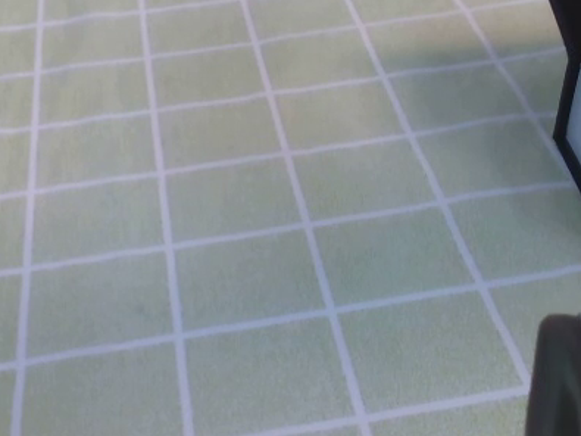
**Does the camera see the spot at (553,25) at a greater distance than the spot at (575,435)? Reply YES or NO.**
YES

**Is the spot at (471,196) more remote from the camera than the spot at (458,429)? Reply YES or NO.**
YES

**How far away from the viewer does the spot at (412,339) sit? Give it in m.**
0.267 m

**how far apart the spot at (458,429) and the spot at (471,196)
Give it in m.**
0.092 m

**Find the depth of the spot at (50,329). Give it in m.**
0.274 m

**Distance, the spot at (575,435) to the spot at (553,25)? Give it in m.**
0.318 m

**Give the depth of the spot at (8,360) relative to the camera. Give it in m.**
0.266 m

**What's the spatial distance between the spot at (50,329) and the spot at (8,360)? Give it in m.**
0.015 m

